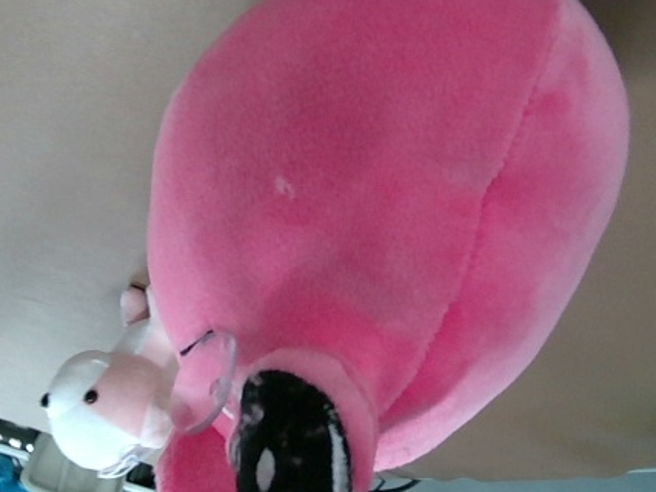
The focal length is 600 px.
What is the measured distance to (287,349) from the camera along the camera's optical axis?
127 millimetres

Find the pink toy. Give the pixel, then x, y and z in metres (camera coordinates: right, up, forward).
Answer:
(385,193), at (0.013, 0.012, 0.138)

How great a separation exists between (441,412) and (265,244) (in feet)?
0.205

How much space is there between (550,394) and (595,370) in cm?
8.3

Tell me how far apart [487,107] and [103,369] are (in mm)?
468

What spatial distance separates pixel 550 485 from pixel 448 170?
3.204 feet

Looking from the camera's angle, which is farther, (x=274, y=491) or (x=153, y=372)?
(x=153, y=372)

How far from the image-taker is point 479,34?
0.479ft

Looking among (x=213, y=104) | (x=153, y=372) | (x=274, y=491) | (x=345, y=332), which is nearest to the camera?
(x=274, y=491)

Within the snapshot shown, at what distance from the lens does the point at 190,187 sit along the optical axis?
0.511ft

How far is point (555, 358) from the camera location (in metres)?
0.535

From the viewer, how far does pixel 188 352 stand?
0.156 m

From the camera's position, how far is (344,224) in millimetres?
138

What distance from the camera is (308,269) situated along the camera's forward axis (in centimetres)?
13.7

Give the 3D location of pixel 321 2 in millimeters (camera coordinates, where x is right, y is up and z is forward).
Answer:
(-2, 63, 154)

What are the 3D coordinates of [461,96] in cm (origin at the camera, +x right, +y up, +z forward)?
(3.2, 3.6, 14.2)

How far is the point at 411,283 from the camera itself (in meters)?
0.135

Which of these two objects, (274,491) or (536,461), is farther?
(536,461)
